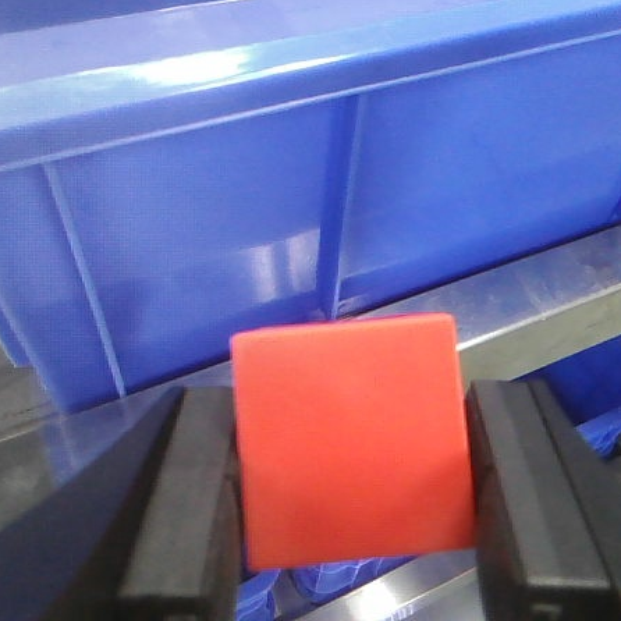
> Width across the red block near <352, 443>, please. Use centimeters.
3.4 cm
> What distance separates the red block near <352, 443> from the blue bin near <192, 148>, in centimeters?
15.1 cm
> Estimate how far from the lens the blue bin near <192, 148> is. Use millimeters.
228 mm
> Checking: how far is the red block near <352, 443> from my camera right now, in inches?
4.1 in
